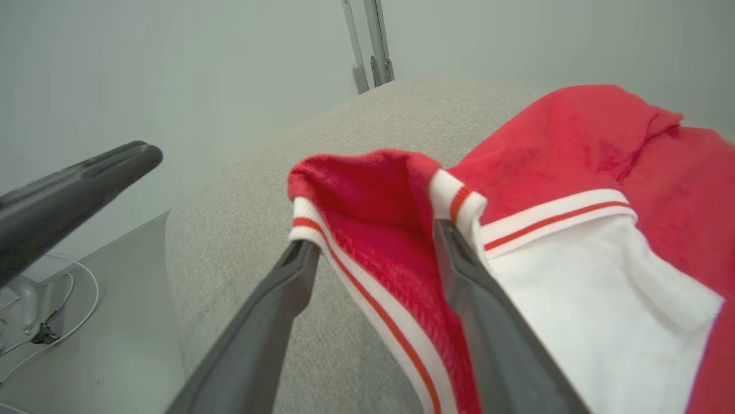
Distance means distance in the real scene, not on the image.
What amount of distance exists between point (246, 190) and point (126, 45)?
0.57 metres

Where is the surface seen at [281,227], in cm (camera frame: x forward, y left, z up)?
(25.7, 7.7, -2.1)

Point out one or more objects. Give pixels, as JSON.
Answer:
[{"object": "striped hem", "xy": [367, 299]}]

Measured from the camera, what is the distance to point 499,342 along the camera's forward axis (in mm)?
63

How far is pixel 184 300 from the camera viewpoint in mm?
237

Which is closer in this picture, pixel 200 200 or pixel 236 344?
pixel 236 344

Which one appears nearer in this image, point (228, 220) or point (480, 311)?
point (480, 311)

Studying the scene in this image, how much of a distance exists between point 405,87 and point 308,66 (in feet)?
2.03

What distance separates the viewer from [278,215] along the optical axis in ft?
0.89

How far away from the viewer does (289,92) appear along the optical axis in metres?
0.94

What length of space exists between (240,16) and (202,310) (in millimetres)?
845

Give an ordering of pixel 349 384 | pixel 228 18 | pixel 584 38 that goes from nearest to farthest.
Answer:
pixel 349 384
pixel 584 38
pixel 228 18

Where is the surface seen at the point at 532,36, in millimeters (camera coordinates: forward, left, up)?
(581, -347, 355)

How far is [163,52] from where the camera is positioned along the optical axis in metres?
0.64

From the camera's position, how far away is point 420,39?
825 millimetres

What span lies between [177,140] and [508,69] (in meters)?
0.85

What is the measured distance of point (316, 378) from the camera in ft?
0.53

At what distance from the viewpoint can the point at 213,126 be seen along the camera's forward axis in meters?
0.80
